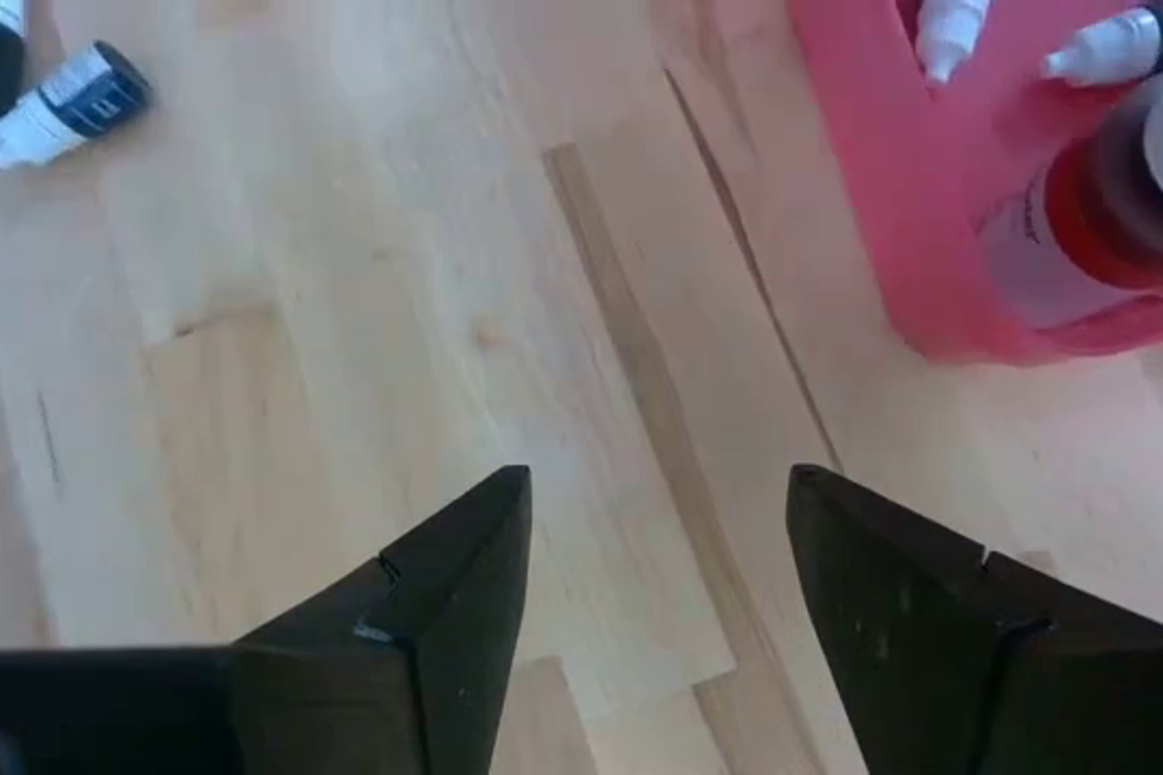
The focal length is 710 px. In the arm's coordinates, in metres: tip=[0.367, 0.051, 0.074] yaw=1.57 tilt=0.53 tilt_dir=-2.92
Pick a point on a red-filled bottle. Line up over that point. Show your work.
Red-filled bottle: pixel (1129, 184)
Spot straight below the gripper: (688, 506)
Gap right in the picture ≈ 0.075 m
Gap up in the picture ≈ 0.053 m
Picture right, in the arm's axes = (cos(yaw), sin(yaw)) = (cos(1.57), sin(1.57)) = (0.001, 1.000)
Picture up, in the arm's axes = (-sin(yaw), cos(yaw)) = (-1.000, 0.001)
Move = gap right × picture right + gap up × picture up = 0.075 × (0.001, 1.000) + 0.053 × (-1.000, 0.001) = (-0.053, 0.075) m
Target = tip + move = (0.367, 0.051) + (-0.053, 0.075) = (0.314, 0.126) m
Distance to move = √((-0.053)² + 0.075²) = 0.092 m
Already lined up (within 0.02 m)? 0.092 ≥ 0.02, so no
